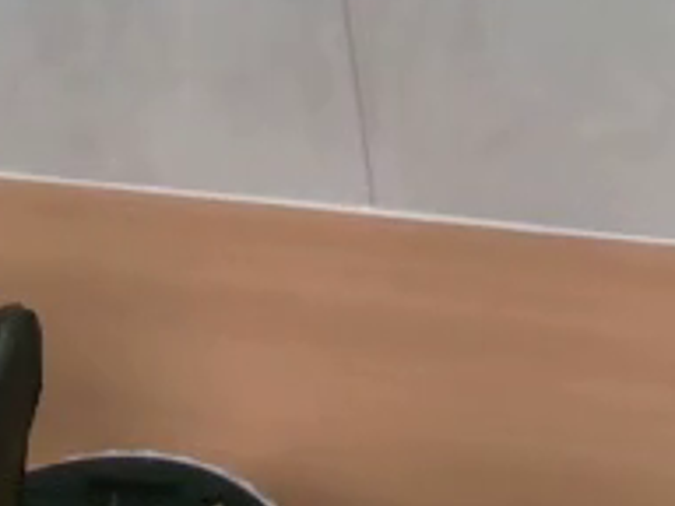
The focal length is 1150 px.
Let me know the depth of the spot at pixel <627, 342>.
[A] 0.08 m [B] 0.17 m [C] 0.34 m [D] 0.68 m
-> [D]
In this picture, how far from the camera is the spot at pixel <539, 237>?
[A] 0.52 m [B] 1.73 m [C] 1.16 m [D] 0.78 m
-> [D]
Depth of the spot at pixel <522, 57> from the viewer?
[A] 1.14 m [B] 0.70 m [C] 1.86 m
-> [B]
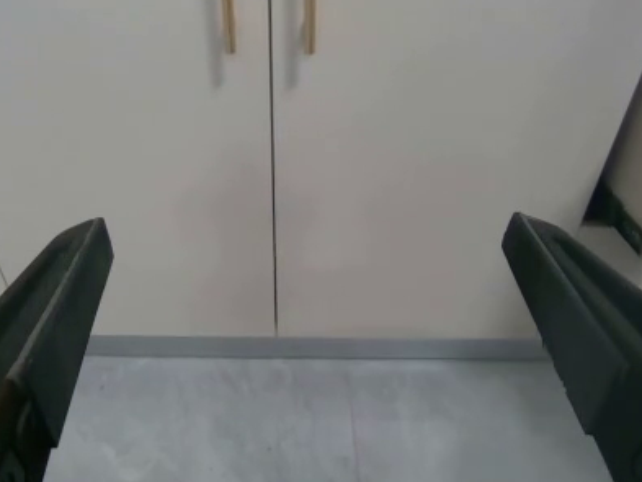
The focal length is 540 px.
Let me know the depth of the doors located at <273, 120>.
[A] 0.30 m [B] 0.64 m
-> [B]
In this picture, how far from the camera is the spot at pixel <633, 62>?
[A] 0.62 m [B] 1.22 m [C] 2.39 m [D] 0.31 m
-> [A]
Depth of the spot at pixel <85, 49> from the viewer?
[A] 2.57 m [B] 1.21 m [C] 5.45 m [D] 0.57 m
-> [D]
